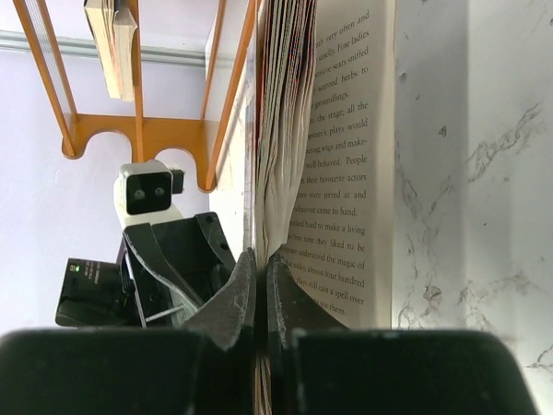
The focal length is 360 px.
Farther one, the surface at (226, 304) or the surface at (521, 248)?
The surface at (521, 248)
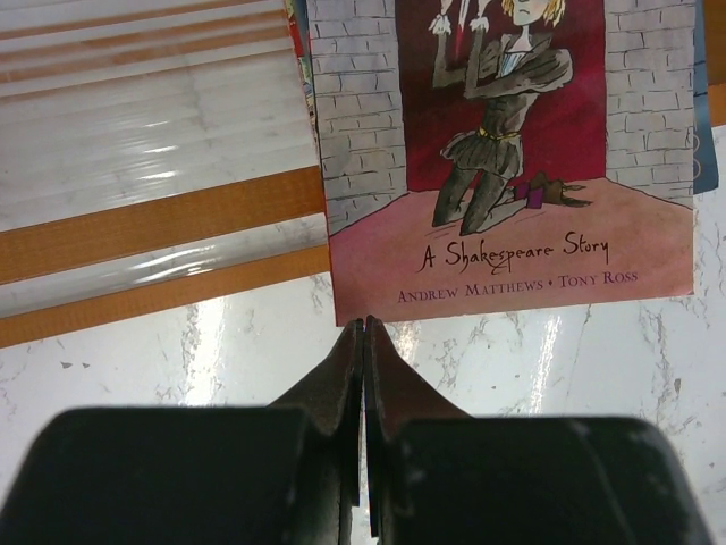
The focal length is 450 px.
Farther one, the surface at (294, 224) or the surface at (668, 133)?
The surface at (294, 224)
